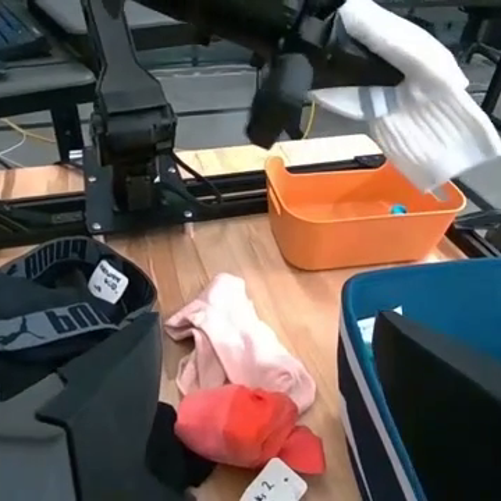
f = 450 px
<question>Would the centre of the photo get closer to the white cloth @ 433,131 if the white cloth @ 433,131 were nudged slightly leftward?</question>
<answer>yes</answer>
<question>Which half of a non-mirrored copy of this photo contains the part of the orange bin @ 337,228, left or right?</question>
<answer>right</answer>
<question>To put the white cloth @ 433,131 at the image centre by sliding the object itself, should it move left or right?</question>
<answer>left</answer>
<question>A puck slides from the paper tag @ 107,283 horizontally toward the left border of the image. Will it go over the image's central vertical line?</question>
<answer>no</answer>
